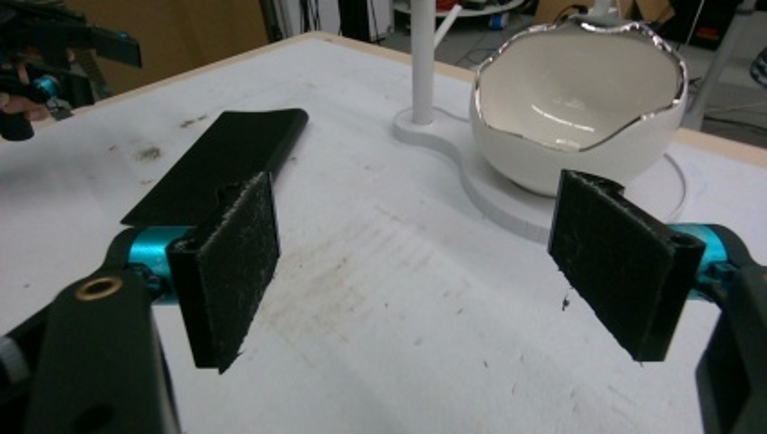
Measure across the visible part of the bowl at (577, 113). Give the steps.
Real span ≈ 13.1 cm
Opposite edges: (504, 175), (649, 30)
Span in pixels = √((649 - 504)² + (175 - 30)²) = 205 px
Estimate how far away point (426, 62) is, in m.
0.350
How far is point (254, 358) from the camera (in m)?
0.219
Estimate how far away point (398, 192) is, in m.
0.325
